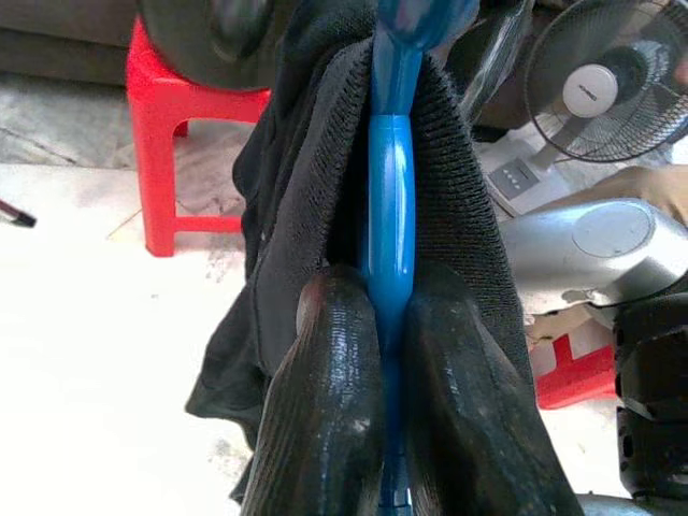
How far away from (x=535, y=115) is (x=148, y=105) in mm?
787

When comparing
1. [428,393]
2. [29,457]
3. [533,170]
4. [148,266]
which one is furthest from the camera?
[533,170]

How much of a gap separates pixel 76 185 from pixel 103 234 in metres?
0.14

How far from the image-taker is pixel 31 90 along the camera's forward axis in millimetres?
1031

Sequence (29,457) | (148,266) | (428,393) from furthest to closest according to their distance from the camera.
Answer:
(148,266)
(29,457)
(428,393)

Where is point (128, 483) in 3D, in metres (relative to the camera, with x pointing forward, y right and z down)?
(0.732, -0.373, 0.381)

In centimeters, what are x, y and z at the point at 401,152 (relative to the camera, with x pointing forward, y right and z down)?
(7.9, 1.0, -1.9)

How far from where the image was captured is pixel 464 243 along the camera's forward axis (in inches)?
3.81

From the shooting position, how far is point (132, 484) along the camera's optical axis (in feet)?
2.41

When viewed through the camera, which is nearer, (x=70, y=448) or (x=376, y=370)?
(x=376, y=370)

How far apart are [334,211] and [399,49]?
0.114ft

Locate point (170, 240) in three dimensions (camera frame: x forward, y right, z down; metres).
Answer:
(0.874, -0.359, -0.037)

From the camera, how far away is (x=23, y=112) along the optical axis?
1.00 m

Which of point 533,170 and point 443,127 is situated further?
point 533,170

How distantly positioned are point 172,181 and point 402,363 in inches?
29.75

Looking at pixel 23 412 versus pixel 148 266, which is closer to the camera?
pixel 23 412

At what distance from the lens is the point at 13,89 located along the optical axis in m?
1.02

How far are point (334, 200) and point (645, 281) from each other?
12.27 inches

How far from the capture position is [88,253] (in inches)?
35.09

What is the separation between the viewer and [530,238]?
35.5 centimetres

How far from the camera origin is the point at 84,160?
3.220ft

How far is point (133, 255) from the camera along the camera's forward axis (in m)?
0.91
